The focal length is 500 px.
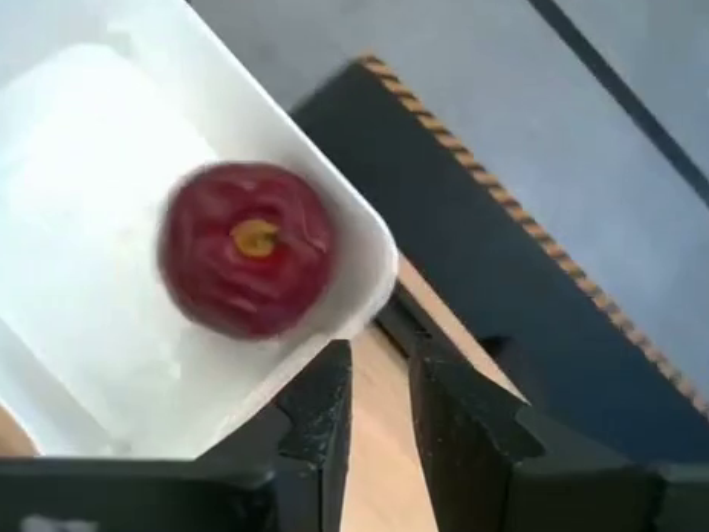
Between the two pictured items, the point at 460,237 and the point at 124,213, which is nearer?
the point at 124,213

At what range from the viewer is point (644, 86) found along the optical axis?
4.968 feet

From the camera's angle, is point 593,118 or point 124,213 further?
point 593,118

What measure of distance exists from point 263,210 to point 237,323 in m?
0.041

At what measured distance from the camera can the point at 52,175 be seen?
22.8 centimetres

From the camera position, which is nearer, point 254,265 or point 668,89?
point 254,265

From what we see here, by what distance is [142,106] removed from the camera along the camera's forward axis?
245 millimetres

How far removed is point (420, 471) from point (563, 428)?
0.207m

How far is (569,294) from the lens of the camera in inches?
47.80

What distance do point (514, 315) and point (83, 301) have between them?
104.7cm

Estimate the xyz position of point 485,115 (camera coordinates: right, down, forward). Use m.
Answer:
(0.335, -0.388, 1.294)

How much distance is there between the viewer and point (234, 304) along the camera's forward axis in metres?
0.169

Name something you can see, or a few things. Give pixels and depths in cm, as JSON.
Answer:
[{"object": "fruit", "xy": [246, 249], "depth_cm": 16.9}, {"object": "tray", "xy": [20, 190], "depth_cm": 22.3}]

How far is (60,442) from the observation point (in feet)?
0.690

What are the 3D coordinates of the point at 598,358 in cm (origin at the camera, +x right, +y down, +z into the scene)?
(57.9, 22.0, 120.0)

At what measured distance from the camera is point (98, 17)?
0.227 m

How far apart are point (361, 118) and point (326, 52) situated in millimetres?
193

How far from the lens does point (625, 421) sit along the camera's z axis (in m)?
1.181
